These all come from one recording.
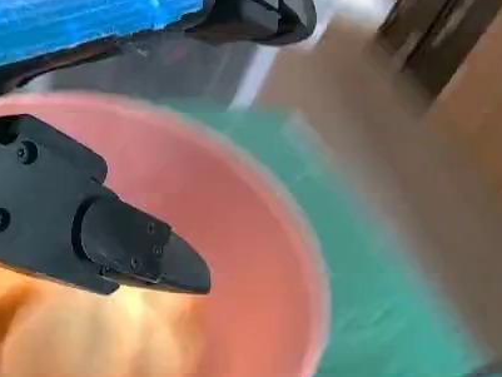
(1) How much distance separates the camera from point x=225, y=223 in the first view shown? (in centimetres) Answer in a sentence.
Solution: Its depth is about 27.0 cm.
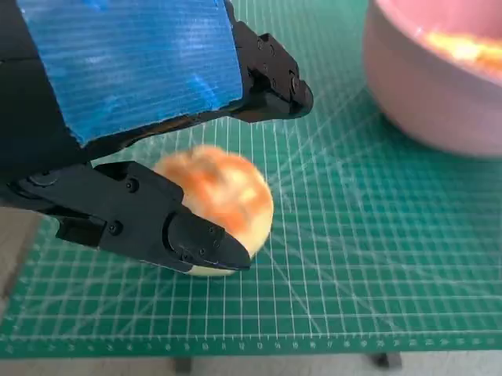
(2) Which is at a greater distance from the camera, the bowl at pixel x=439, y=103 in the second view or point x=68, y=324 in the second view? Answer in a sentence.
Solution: The farther one is the bowl at pixel x=439, y=103 in the second view.
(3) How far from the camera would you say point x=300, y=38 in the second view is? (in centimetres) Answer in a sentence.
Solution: The camera is 33.0 cm from point x=300, y=38 in the second view.
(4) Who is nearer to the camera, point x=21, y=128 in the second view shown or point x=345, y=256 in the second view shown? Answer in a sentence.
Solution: Pretty sure it's point x=21, y=128 in the second view shown.
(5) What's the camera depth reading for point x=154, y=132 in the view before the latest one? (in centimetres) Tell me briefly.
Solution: About 26.3 cm from the camera.
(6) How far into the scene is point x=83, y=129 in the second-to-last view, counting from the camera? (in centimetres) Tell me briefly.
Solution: Approximately 24.9 cm.
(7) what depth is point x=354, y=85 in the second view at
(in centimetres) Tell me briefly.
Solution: 29.6 cm from the camera.
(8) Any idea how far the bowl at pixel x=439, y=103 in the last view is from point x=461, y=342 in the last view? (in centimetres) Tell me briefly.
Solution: Approximately 14.1 cm.
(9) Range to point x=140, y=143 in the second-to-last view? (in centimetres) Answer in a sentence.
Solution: That's 26.4 cm.
